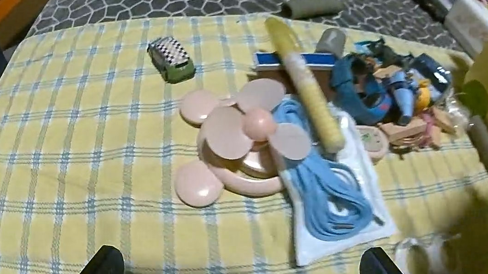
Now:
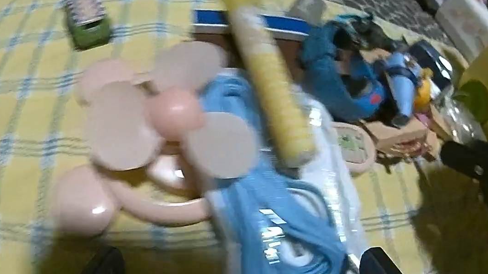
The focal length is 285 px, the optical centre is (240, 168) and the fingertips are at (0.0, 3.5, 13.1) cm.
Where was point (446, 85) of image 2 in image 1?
[446, 88]
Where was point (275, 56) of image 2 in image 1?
[316, 86]
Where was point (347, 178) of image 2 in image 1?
[368, 161]
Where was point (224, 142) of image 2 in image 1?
[290, 141]
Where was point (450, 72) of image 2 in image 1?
[448, 78]
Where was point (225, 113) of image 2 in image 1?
[288, 123]
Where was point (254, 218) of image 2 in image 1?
[310, 185]
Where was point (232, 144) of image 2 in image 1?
[295, 142]
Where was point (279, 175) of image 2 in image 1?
[324, 159]
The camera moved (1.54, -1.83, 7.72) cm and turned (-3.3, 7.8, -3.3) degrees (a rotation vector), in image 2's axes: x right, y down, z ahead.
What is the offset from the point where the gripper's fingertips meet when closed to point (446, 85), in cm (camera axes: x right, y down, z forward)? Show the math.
Match in image 1: (446, 88)
Lens distortion: too large to triangulate
Estimated depth ≈ 19.2 cm
Right of the camera ≈ 17.9 cm
Down from the camera ≈ -7.3 cm
Offset = (right, down, depth) - fingertips = (17.9, -7.3, 19.2) - (0.0, 3.5, 13.1) = (17.9, -10.8, 6.1) cm
Would closing now pinch that exact spot? no
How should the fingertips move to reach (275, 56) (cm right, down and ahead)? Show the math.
Match in image 1: (316, 86)
Lens distortion: small
With the camera's turn undone = (316, 86) rotated by (3.3, -7.8, 3.3) degrees = (282, 74)
Shift in y = 74 - 56 = 18 px
Pixels from centre = 74 - 168 = -94 px
Depth = (focal length · move down - pixels from centre · move ahead) / shift = (285 · (-1.83) - (-94) · 7.72) / 18 = (-521.55 - (-725.68)) / 18 = 204.13 / 18 = 11.3 cm
Right of the camera ≈ 1.5 cm
Down from the camera ≈ -4.7 cm
Offset = (right, down, depth) - fingertips = (1.5, -4.7, 11.3) - (0.0, 3.5, 13.1) = (1.5, -8.2, -1.8) cm
Would closing now pinch that exact spot? no
